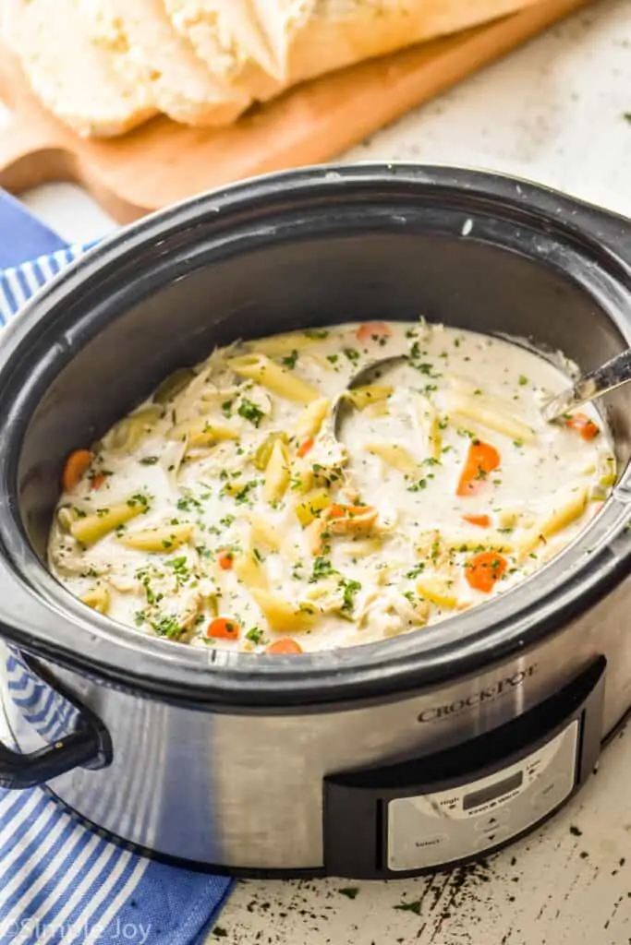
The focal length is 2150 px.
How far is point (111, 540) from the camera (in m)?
1.013
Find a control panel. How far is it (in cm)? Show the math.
Position in the image: (466, 788)
Edge pixels: (325, 858), (601, 722)
Span in pixels = √((601 − 325)² + (858 − 722)²) = 308 px
True span ≈ 12.8 cm
Distance from the camera = focal length × true span / span in pixels = 2150 × 12.8 / 308 = 89.4 cm
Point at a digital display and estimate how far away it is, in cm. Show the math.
Position in the image: (493, 791)
Edge pixels: (463, 806), (523, 777)
Span in pixels = √((523 − 463)² + (806 − 777)²) = 67 px
True span ≈ 2.8 cm
Distance from the camera = focal length × true span / span in pixels = 2150 × 2.8 / 67 = 89.9 cm
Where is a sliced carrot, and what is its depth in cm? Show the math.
Position in the image: (477, 467)
Edge pixels: (463, 495), (489, 443)
Span in pixels = √((489 − 463)² + (495 − 443)²) = 58 px
True span ≈ 2.7 cm
Distance from the camera = focal length × true span / span in pixels = 2150 × 2.7 / 58 = 100.1 cm
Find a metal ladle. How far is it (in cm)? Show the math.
Position in the image: (362, 382)
Edge pixels: (333, 434), (396, 354)
Span in pixels = √((396 − 333)² + (434 − 354)²) = 102 px
True span ≈ 5.1 cm
Distance from the camera = focal length × true span / span in pixels = 2150 × 5.1 / 102 = 107.5 cm
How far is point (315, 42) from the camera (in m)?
1.239
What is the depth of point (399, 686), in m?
0.834
